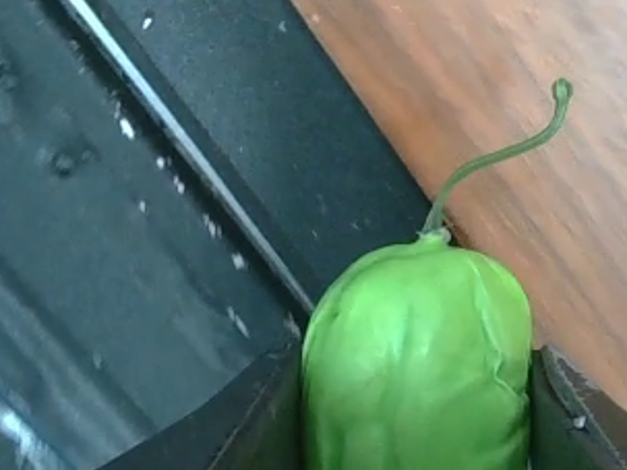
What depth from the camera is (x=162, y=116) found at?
0.531 ft

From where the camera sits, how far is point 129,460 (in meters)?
0.095

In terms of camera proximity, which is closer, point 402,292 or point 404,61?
point 402,292

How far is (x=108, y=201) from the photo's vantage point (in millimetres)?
166

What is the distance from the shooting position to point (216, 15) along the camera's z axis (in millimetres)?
156

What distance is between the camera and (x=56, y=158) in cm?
16.4

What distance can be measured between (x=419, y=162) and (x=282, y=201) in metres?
0.028

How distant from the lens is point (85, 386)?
179 mm

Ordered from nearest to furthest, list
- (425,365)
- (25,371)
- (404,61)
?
(425,365) → (404,61) → (25,371)

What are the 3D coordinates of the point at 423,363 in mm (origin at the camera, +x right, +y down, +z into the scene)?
(16, 19, 119)

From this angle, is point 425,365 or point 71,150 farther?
point 71,150

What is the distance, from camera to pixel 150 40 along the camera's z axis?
15.8 centimetres

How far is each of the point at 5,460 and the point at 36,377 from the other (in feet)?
0.073

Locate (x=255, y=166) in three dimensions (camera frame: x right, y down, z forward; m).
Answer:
(-0.011, -0.013, 0.164)

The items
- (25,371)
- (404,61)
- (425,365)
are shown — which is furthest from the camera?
(25,371)

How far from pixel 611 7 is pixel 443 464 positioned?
90 millimetres

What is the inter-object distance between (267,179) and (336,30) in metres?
0.032

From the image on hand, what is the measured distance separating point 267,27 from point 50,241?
0.061 meters

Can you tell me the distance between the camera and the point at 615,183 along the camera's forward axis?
0.516ft

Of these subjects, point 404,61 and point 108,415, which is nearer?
point 404,61

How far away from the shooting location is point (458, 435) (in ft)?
0.388

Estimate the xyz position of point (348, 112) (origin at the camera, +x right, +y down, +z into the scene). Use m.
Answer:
(0.007, -0.024, 0.159)

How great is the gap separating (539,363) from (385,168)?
0.052m
